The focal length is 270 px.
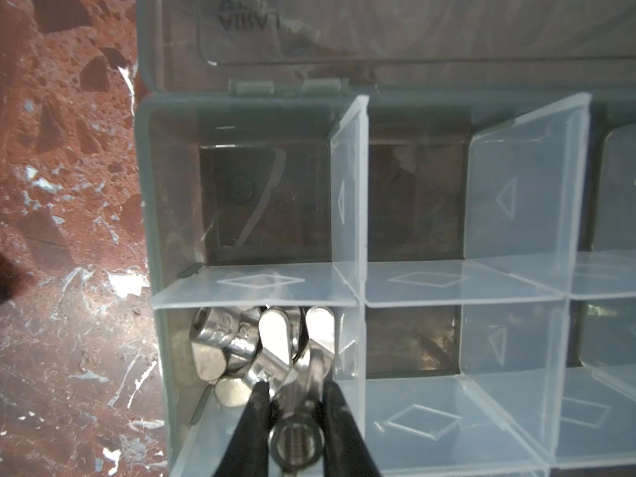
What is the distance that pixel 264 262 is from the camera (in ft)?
0.469

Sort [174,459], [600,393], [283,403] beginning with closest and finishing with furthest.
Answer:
[283,403] → [174,459] → [600,393]

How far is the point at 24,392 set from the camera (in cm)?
13.7

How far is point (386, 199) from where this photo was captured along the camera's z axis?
148 millimetres

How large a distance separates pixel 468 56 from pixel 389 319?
0.440 feet

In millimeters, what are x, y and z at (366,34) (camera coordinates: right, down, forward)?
(23, -94, 136)

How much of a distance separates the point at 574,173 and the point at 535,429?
0.303ft

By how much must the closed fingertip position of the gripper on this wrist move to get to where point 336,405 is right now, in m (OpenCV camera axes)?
(0.015, -0.009, -0.021)

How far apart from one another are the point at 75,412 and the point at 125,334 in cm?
5.5

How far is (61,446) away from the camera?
0.470ft

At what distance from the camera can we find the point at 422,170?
14.8 centimetres

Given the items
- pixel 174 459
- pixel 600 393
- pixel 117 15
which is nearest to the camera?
pixel 174 459

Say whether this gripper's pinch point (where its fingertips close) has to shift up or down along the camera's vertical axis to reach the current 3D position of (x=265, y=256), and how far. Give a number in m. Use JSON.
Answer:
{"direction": "up", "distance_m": 0.042}

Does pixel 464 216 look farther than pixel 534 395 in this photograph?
Yes

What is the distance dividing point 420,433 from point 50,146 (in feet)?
0.716

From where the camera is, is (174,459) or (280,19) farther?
(280,19)

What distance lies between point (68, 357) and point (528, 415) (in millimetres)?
227

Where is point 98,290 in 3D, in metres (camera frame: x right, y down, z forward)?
(-0.120, 0.027, 0.136)

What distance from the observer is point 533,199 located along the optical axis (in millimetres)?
113

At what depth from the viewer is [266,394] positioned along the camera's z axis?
7.6 centimetres

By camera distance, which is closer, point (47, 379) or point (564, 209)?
point (564, 209)

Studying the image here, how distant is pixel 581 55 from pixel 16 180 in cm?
29.3

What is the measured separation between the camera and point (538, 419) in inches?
4.44

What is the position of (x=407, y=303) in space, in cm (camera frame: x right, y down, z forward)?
(3.0, 2.1, 9.4)

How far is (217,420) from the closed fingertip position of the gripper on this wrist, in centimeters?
5.7

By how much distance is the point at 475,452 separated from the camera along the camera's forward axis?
4.44 inches

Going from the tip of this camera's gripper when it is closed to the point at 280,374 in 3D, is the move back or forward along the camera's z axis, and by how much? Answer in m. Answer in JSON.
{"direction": "forward", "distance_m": 0.030}
